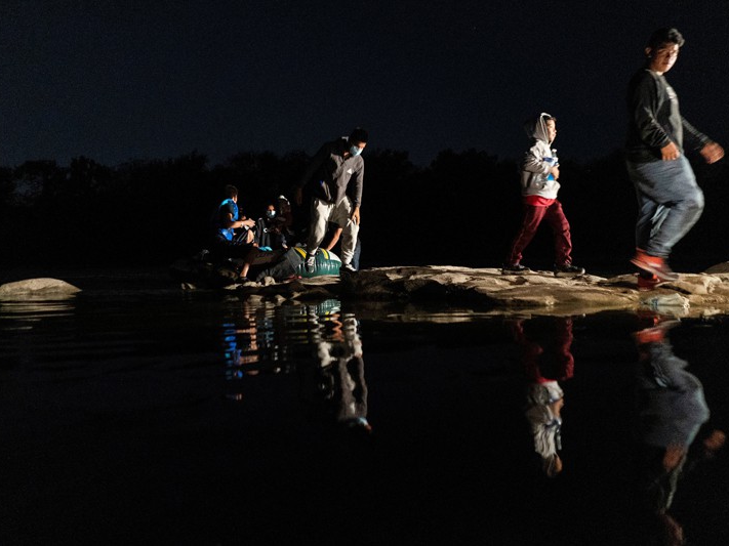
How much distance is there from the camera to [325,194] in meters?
9.27

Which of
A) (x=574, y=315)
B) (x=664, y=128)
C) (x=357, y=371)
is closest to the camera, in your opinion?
(x=357, y=371)

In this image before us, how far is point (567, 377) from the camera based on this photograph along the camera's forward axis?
2.62 m

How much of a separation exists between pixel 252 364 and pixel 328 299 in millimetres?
4830

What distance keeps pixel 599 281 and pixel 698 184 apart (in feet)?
4.74

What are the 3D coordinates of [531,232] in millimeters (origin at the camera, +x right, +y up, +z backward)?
(2123, 522, -7844)

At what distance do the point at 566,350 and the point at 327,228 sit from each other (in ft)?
24.6

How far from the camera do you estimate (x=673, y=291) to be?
6.16m

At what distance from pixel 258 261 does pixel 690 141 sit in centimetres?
699

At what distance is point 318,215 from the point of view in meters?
9.43

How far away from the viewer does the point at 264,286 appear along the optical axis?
9458mm

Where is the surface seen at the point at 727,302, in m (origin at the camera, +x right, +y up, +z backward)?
(3.47, -0.28, -5.96)

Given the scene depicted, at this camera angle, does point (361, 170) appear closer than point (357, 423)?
No

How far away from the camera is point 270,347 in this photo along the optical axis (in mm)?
3633

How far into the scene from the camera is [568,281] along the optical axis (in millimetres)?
6958

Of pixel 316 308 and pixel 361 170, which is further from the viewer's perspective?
pixel 361 170

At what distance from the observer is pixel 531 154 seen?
25.9 feet

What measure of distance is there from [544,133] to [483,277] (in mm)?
2168

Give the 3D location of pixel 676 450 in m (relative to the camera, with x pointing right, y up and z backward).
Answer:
(0.82, -0.47, -1.63)

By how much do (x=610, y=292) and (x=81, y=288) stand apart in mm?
9989

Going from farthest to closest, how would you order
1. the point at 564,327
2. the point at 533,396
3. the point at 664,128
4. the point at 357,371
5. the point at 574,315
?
the point at 664,128
the point at 574,315
the point at 564,327
the point at 357,371
the point at 533,396

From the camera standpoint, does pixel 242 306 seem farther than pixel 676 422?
Yes

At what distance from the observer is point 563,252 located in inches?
326
